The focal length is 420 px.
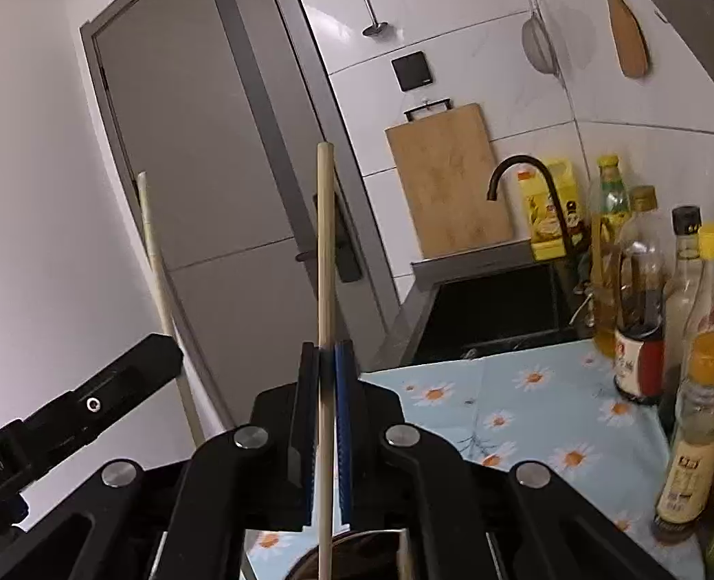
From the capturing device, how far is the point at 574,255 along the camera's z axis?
884 millimetres

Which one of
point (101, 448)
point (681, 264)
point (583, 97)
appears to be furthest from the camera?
point (101, 448)

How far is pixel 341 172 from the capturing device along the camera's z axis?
1160 mm

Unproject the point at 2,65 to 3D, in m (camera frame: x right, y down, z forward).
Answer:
(-1.265, -0.779, 0.944)

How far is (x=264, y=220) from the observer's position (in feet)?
4.292

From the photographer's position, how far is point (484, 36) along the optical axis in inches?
34.67

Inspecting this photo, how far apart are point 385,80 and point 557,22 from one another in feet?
1.587

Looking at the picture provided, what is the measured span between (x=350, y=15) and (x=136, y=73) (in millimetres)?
837

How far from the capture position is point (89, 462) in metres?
1.170

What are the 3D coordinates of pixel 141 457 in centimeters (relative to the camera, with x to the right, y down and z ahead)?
(-80.5, 66.3, 138.1)

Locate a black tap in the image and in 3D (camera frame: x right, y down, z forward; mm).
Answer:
(553, 190), at (438, -209, 844)

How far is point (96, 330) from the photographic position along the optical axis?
130.4cm

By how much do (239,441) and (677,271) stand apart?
1.391ft

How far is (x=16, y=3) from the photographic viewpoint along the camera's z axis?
37.06 inches

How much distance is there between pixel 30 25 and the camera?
102.5 cm

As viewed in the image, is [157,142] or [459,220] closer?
[459,220]

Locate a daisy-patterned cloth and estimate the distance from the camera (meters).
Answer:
[534, 414], 0.509 meters

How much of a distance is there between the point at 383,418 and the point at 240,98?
1293 millimetres

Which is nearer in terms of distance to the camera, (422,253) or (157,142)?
(422,253)
